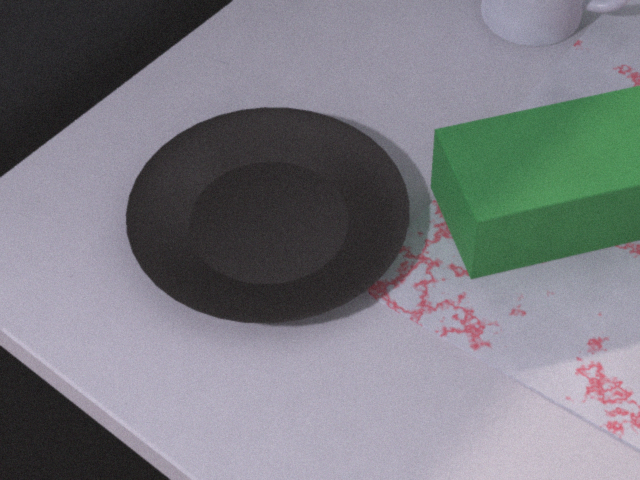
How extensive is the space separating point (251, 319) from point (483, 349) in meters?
0.15

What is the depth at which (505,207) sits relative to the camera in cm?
86.2

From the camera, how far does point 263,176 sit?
0.96m

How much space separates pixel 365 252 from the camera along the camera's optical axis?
0.90 meters

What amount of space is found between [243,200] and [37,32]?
197mm

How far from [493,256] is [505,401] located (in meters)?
0.10

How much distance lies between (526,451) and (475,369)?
0.07m

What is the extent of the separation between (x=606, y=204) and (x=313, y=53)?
0.28 metres

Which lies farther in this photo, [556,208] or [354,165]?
[354,165]

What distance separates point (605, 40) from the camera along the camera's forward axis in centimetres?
104.7

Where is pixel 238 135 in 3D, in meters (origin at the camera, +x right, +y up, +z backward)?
(-0.058, 0.075, -0.972)

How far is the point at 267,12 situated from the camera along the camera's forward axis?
107.7 centimetres

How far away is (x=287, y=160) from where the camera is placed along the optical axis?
966 mm

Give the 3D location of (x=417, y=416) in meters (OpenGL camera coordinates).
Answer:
(0.060, -0.109, -0.838)

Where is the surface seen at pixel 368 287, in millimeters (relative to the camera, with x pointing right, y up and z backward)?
(31, -31, -877)

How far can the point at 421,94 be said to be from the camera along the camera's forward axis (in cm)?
101.6

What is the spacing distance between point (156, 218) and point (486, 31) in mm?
313

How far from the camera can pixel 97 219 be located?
3.094ft

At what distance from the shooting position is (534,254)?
0.90 meters
